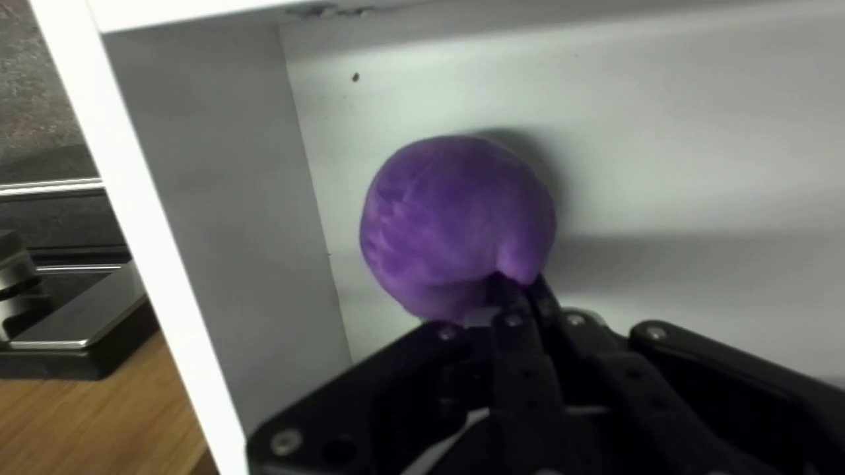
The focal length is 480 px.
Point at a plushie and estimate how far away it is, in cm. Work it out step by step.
Pixel: (455, 211)
Endpoints: (372, 273), (534, 174)
Apparent size = sqrt((534 - 372)^2 + (273 - 174)^2) = 190 px
Real size: about 6.2 cm
Distance from the camera = focal length * real size / apparent size = 480 * 6.2 / 190 = 15.7 cm
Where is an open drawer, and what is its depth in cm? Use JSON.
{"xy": [692, 125], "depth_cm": 18.2}
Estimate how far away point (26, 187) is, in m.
0.387
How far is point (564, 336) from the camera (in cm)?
12.1
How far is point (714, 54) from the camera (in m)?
0.172
